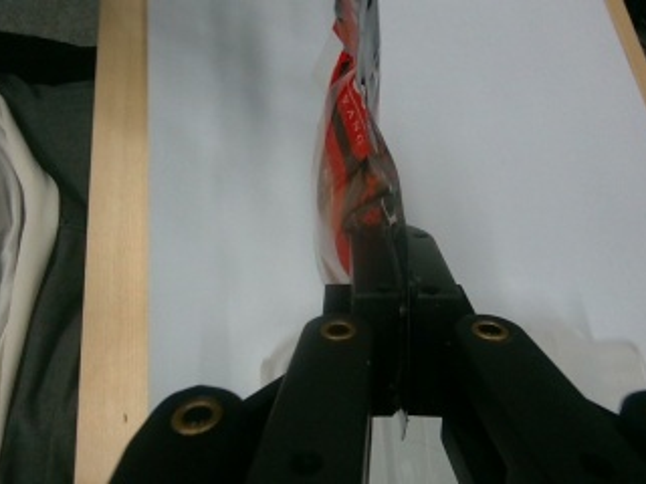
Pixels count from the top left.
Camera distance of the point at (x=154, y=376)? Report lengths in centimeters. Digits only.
31.7

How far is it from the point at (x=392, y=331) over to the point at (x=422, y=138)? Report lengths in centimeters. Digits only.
34.9

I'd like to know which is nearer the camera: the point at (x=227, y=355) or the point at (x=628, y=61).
point at (x=227, y=355)

